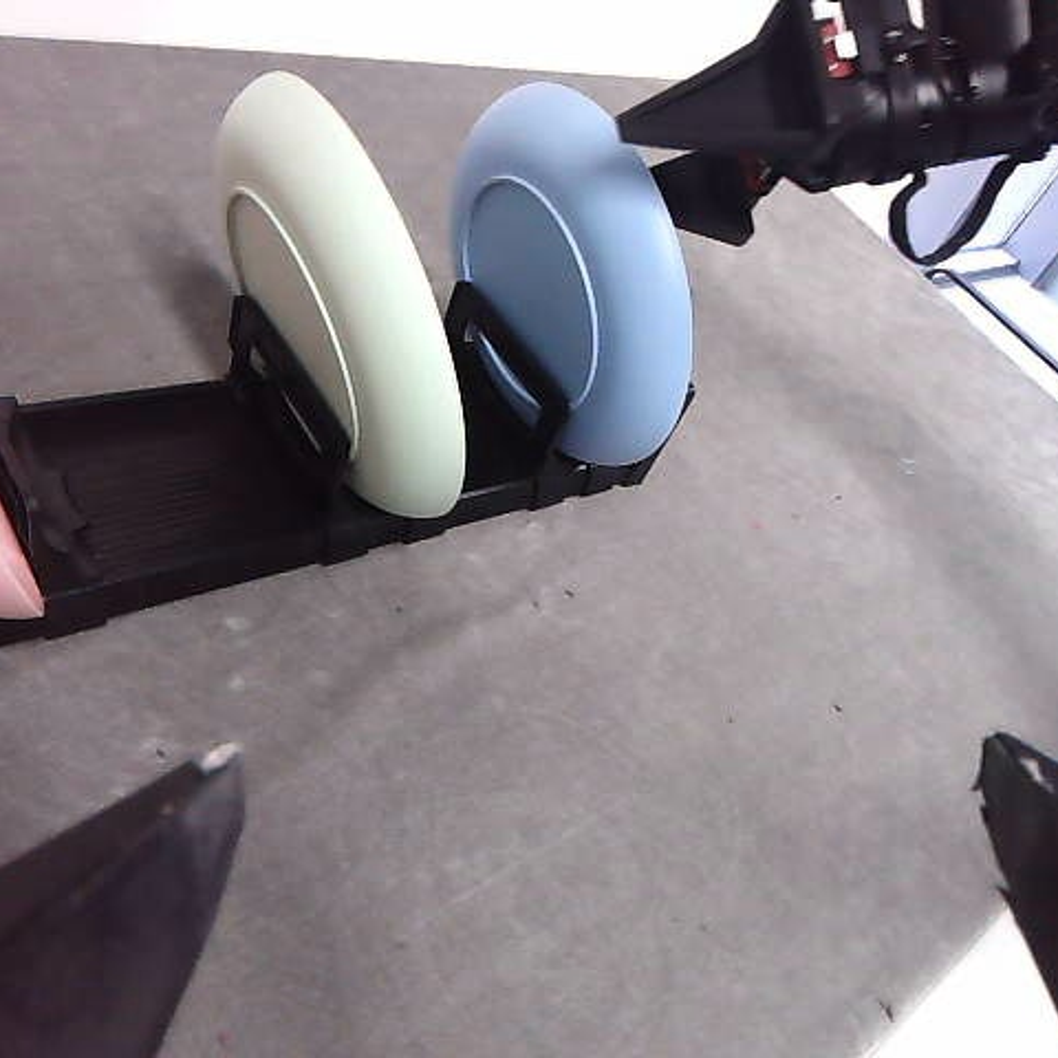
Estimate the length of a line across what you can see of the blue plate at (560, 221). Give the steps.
Physical span ≈ 17.4 cm
Edge pixels: (489, 112), (673, 428)
Span in pixels = √((673 − 489)² + (428 − 112)²) = 366 px
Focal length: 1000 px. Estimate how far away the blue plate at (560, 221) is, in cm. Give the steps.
Depth = focal length × physical span / span in pixels = 1000 × 17.4 / 366 = 47.5 cm
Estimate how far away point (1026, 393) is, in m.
0.945
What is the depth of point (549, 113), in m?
0.449
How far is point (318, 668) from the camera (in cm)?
44.9
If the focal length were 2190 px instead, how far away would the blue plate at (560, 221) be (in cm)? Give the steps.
Depth = focal length × physical span / span in pixels = 2190 × 17.4 / 366 = 104.1 cm
